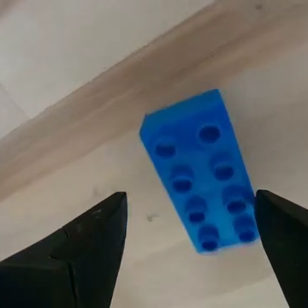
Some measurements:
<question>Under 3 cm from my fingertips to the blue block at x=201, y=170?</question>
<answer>Yes</answer>
